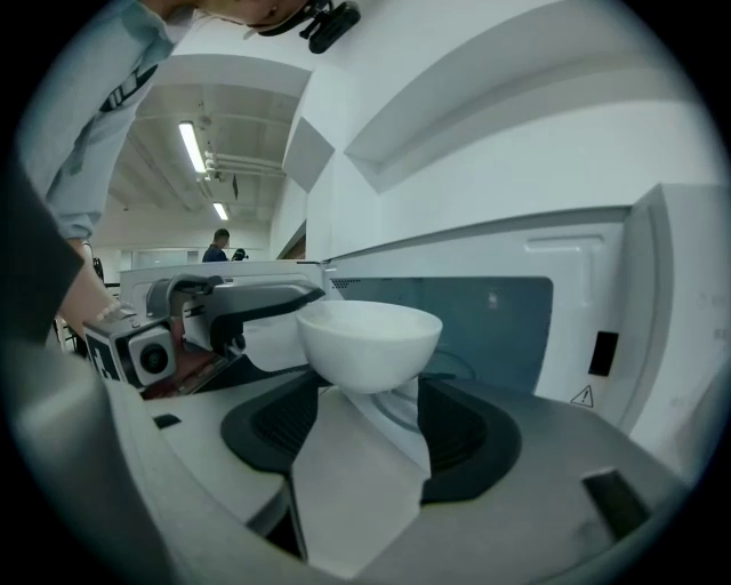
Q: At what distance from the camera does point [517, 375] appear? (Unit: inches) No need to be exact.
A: It's 9 in away.
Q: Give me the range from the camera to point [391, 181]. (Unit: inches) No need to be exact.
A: Maybe 22 in.
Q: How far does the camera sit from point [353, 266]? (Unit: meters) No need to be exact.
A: Around 0.22 m.
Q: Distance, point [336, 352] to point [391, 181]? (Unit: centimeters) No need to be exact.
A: Looks like 64 cm.
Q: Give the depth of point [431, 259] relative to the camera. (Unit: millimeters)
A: Its depth is about 121 mm.
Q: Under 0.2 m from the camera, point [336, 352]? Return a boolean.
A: True
